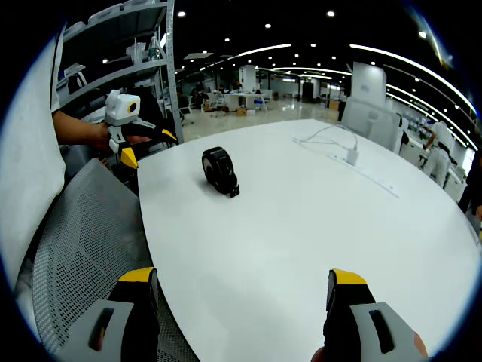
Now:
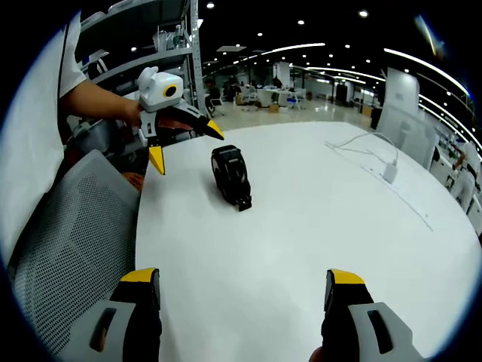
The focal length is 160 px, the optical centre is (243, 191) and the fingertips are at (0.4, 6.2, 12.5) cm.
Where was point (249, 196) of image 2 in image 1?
[236, 185]
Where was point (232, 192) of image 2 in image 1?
[223, 184]
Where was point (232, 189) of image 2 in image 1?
[223, 181]
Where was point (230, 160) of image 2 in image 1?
[220, 157]
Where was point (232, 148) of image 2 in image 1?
[219, 148]
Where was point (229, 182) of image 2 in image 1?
[220, 175]
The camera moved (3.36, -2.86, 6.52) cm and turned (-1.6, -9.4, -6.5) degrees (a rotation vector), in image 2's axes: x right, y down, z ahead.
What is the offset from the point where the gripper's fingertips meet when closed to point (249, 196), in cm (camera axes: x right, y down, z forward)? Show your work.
Same point in image 1: (236, 185)
Lens distortion: small
With the camera's turn undone = (236, 185) rotated by (1.6, 9.4, 6.5) degrees = (263, 181)
Disparity in y = 181 - 196 = -15 px
Pixels from centre = 181 - 191 = -10 px
Depth = (focal length * move down - pixels from centre * move ahead) / disparity = (160 * (-2.86) - (-10) * 6.52) / (-15) = (-457.6 - (-65.2)) / (-15) = -392.4 / (-15) = 26.2 cm
Right of the camera = (x - centre x) * depth / focal length = (249 - 243) * 26.2 / 160 = 1.0 cm
Down from the camera = (y - centre y) * depth / focal length = (196 - 191) * 26.2 / 160 = 0.8 cm
Offset = (right, down, depth) - fingertips = (1.0, 0.8, 26.2) - (0.4, 6.2, 12.5) = (0.6, -5.4, 13.7) cm
Between the fingers? no
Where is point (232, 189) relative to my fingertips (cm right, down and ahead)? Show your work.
Same point in image 1: (223, 181)
Lens distortion: small
With the camera's turn undone = (223, 181) rotated by (1.6, 9.4, 6.5) degrees = (251, 176)
Disparity in x = 251 - 232 = 19 px
Pixels from centre = 251 - 243 = 8 px
Depth = (focal length * move right - pixels from centre * move ahead) / disparity = (160 * 3.36 - 8 * 6.52) / 19 = (537.6 - 52.16) / 19 = 485.44 / 19 = 25.5 cm
Right of the camera = (x - centre x) * depth / focal length = (232 - 243) * 25.5 / 160 = -1.8 cm
Down from the camera = (y - centre y) * depth / focal length = (189 - 191) * 25.5 / 160 = -0.3 cm
Offset = (right, down, depth) - fingertips = (-1.8, -0.3, 25.5) - (0.4, 6.2, 12.5) = (-2.2, -6.5, 13.0) cm
Between the fingers? no
